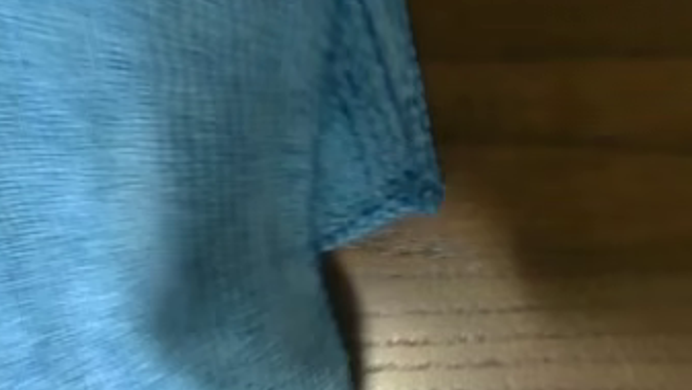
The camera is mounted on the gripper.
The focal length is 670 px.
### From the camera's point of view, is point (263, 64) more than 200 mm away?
no

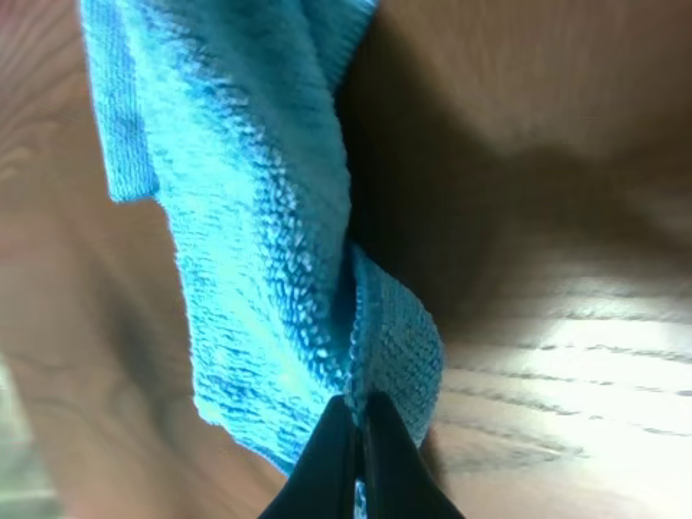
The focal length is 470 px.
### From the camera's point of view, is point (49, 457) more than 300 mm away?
yes

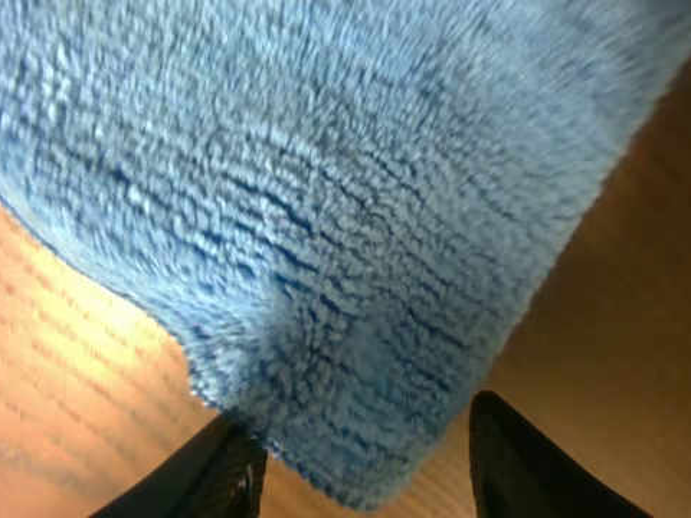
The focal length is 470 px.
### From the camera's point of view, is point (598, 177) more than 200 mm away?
no

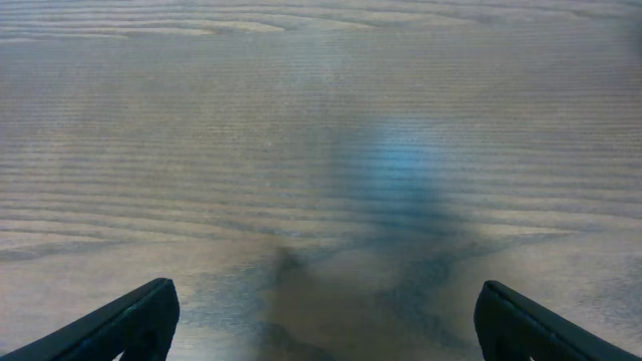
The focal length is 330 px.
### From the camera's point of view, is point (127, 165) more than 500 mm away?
no

